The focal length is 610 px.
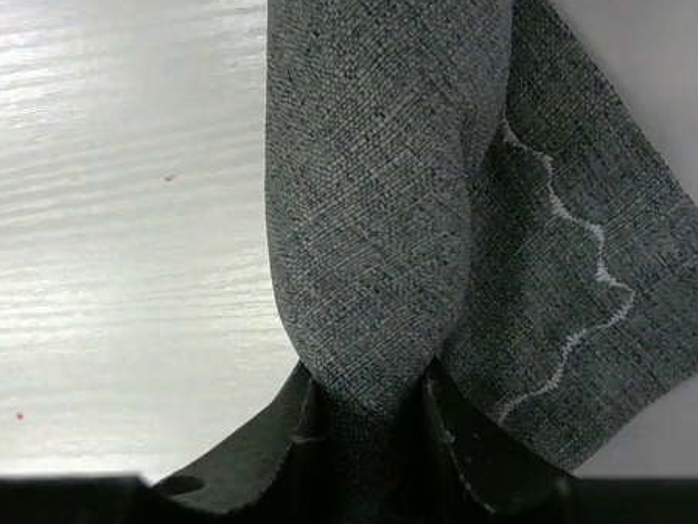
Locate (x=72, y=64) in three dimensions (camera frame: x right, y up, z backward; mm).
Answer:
(-75, 53, -170)

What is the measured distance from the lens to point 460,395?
0.12 metres

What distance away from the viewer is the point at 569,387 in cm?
13.7

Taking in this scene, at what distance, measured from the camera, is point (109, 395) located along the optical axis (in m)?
0.18

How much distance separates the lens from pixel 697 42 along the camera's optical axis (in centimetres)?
12.3

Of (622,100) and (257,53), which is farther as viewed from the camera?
(257,53)

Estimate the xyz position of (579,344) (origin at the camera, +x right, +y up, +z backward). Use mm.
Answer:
(53, -19, -137)

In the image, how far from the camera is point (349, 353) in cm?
11.8

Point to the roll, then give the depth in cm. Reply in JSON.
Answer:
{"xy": [376, 151], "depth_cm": 11.1}

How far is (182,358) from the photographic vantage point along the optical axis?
175mm

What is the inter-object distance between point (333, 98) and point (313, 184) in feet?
0.05

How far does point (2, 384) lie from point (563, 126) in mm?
184

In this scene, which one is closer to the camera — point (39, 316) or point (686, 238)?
point (686, 238)

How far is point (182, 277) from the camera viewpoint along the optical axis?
0.17 meters

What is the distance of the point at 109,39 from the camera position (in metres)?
0.17

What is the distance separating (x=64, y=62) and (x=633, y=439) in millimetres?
176

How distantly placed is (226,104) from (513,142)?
0.239 ft

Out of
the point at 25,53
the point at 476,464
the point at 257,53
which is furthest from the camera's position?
the point at 25,53
